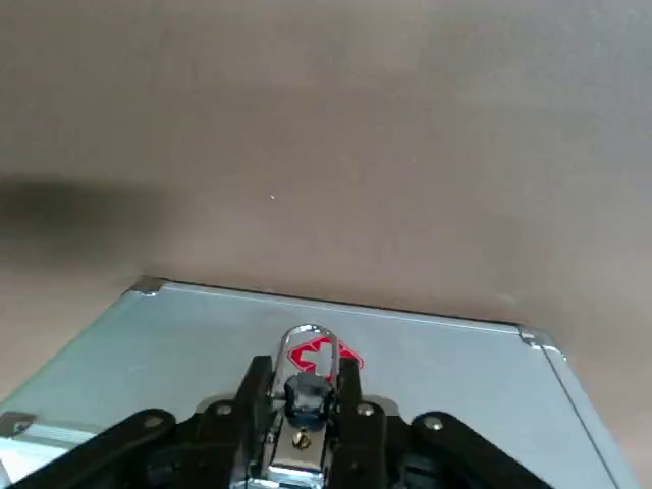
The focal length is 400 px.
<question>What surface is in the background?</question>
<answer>It is a plain, smooth brownish surface.</answer>
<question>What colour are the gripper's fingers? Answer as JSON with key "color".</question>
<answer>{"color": "black"}</answer>
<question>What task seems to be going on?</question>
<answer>Working a case's metal latch</answer>
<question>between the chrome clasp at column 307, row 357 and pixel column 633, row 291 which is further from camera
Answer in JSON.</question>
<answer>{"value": "pixel column 633, row 291"}</answer>
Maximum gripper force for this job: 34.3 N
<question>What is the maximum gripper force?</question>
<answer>34.3 N</answer>
